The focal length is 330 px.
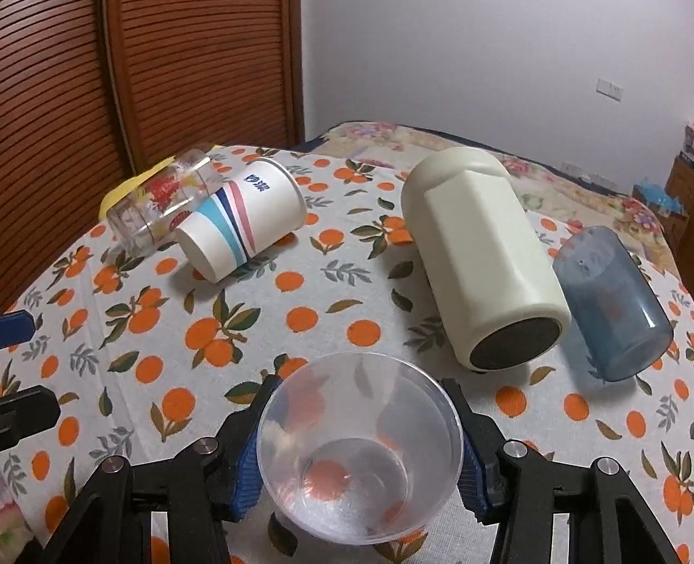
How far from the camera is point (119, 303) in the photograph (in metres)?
0.22

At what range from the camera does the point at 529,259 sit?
0.493 feet

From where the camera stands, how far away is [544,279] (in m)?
0.14

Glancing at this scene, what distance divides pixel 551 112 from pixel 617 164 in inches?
21.42

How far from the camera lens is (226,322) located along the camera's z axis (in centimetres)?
20.8

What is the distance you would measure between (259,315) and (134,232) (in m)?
0.14

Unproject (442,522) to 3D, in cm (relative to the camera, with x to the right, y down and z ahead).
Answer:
(4.4, 11.3, 12.1)

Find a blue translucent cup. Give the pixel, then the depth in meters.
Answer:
(610, 303), 0.162 meters

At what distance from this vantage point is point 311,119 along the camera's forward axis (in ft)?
7.30

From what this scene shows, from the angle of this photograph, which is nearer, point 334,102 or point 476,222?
point 476,222

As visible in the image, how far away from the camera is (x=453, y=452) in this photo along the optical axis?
82mm

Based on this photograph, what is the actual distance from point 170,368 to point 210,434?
5.4cm

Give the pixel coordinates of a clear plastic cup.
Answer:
[361, 447]

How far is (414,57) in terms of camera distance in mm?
1650

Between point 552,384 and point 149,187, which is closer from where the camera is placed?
point 552,384

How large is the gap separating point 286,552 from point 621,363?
0.709 ft

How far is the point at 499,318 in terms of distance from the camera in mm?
139

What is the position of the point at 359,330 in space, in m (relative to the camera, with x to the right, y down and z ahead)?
(0.008, 0.030, 0.206)

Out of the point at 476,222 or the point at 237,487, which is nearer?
the point at 237,487
